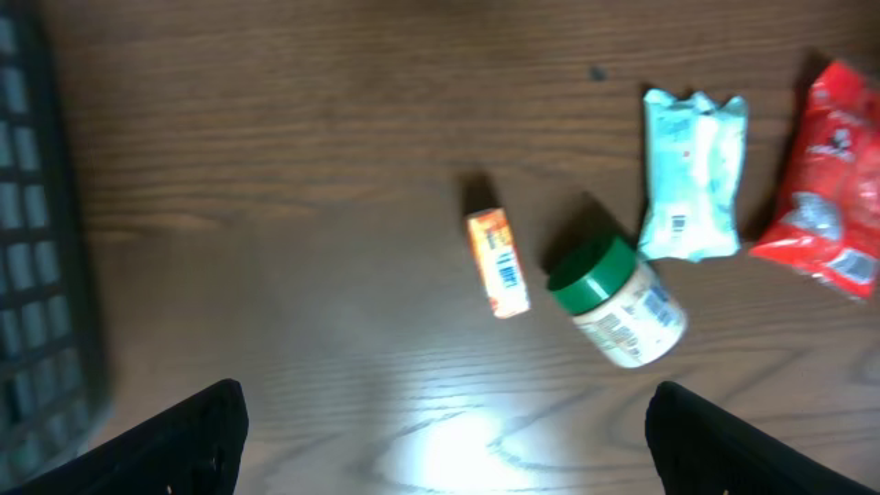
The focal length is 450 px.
Once the image is turned upside down by a half-turn rotation, is the green-lidded jar at (607, 289) on the left or right of the red stick packet at (820, 239)?
a: left b: right
b
Suppose the picture is reflected across a vertical line. Would the green-lidded jar at (607, 289) then sit to the right or left of the red stick packet at (820, 239)?
a: right b: left
a
